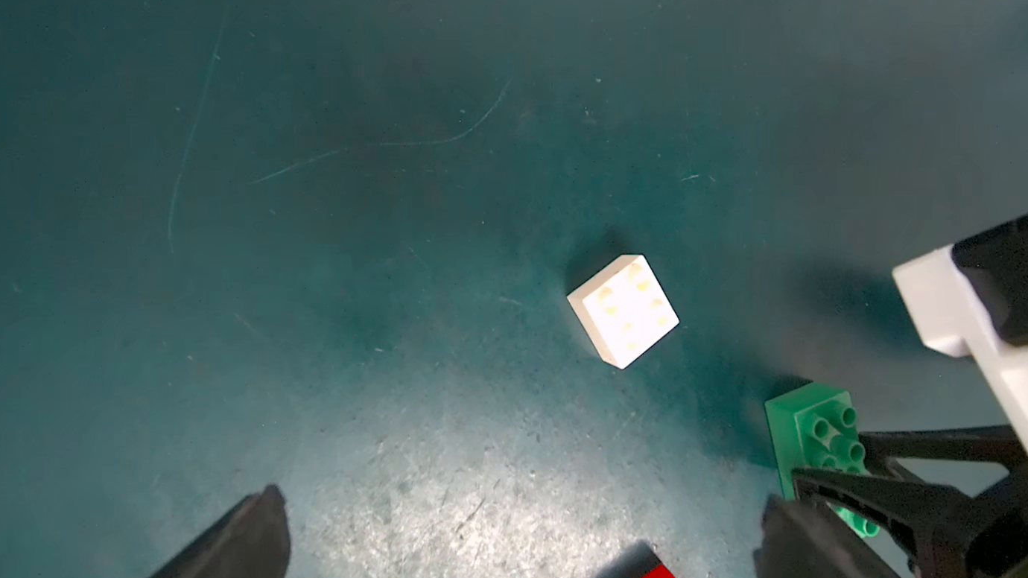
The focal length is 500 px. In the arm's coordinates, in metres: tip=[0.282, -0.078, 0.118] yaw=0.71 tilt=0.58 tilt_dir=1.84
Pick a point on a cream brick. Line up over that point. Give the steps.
Cream brick: at (623, 310)
Spot straight below the gripper: (454, 399)
Offset right in the image ≈ 0.064 m
Offset up in the image ≈ 0.033 m
Image right, in the arm's axes = (cos(yaw), sin(yaw)) = (cos(0.71), sin(0.71)) = (0.758, 0.652)
Image up, in the arm's axes = (-sin(yaw), cos(yaw)) = (-0.652, 0.758)
Move = offset right * image right + offset up * image up = 0.064 * (0.758, 0.652) + 0.033 * (-0.652, 0.758) = (0.027, 0.067) m
New position = tip + move = (0.282, -0.078) + (0.027, 0.067) = (0.309, -0.011) m
Distance to move = sqrt(0.027^2 + 0.067^2) = 0.072 m
Lined up to begin with (within 0.02 m)? 0.072 >= 0.02, so no
